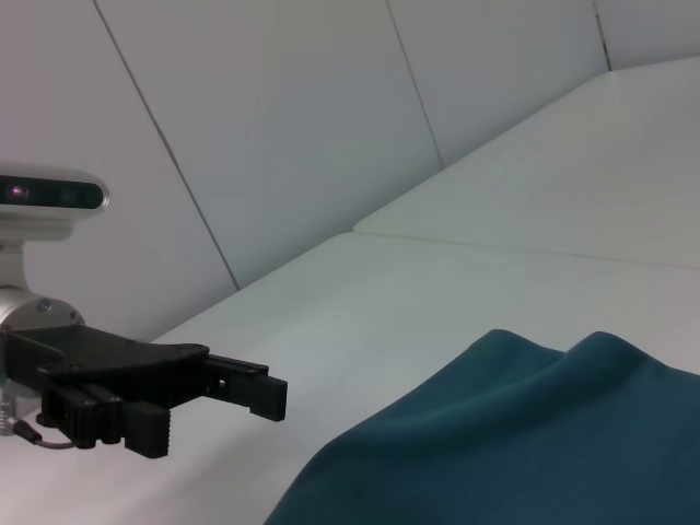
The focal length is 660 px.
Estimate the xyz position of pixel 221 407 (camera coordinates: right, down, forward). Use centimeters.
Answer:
(-12.3, 13.0, 60.8)

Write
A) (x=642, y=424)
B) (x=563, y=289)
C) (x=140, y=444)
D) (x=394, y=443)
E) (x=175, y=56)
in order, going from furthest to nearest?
1. (x=175, y=56)
2. (x=563, y=289)
3. (x=394, y=443)
4. (x=642, y=424)
5. (x=140, y=444)

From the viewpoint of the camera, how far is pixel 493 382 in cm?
45.9

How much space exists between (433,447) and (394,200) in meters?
0.66

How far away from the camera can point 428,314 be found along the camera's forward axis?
24.01 inches

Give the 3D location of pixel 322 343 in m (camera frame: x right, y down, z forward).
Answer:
(-0.034, 0.077, 0.644)

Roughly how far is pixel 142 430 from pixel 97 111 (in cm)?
59.0

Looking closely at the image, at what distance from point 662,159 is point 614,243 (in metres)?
0.20

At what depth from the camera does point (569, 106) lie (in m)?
1.08

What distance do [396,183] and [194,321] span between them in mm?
383

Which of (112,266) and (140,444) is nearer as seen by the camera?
(140,444)

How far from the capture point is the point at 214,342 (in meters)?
0.76

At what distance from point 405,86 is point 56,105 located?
0.49m

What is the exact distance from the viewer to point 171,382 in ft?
1.26

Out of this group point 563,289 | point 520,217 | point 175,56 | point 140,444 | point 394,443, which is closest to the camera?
point 140,444

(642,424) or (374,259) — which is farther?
(374,259)

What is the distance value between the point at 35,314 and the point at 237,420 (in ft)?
0.68

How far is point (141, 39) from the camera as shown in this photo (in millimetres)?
816

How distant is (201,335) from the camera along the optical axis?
799 mm

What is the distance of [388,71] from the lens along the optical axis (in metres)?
0.99

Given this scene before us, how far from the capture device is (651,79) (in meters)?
1.03

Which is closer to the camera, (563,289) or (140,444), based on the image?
(140,444)

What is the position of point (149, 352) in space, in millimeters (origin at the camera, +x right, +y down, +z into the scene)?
(-122, 52, 391)
